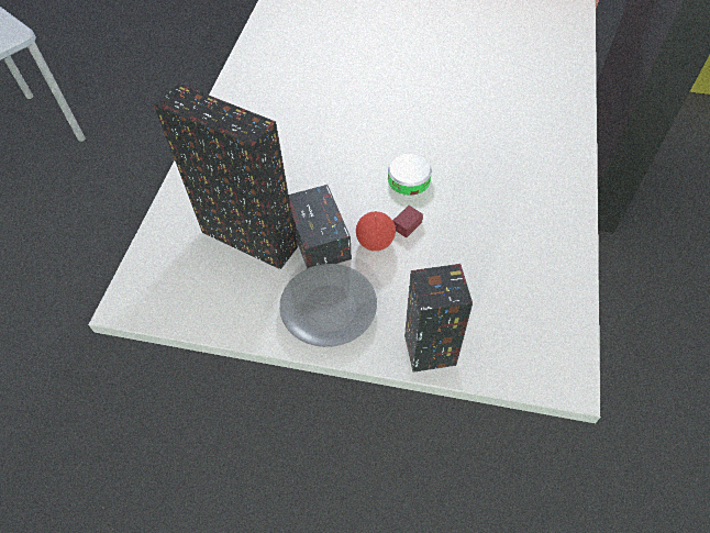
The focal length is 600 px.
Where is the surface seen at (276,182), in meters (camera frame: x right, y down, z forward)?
(-0.121, -0.129, 0.938)

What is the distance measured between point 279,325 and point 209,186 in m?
0.26

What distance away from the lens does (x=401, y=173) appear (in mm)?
1163

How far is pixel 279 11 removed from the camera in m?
1.54

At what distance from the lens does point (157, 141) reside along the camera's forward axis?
2414mm

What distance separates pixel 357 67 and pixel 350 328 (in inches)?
27.25

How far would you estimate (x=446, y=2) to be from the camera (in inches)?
60.92

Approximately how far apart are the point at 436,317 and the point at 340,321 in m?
0.23

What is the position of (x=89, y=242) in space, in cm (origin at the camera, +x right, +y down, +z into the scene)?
(-92.4, -8.4, 213.0)

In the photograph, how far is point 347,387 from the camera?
5.872 feet

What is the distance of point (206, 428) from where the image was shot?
1729mm

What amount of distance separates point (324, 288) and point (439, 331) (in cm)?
26.5

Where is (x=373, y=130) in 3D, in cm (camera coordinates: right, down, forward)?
(3.9, -28.8, 128.4)

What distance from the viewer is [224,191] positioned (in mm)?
973

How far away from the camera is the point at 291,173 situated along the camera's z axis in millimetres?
1217

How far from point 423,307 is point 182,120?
436 mm

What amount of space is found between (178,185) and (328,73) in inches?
17.52

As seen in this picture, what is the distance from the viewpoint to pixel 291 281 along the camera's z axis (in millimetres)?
1044

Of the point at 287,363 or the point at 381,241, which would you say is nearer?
the point at 287,363
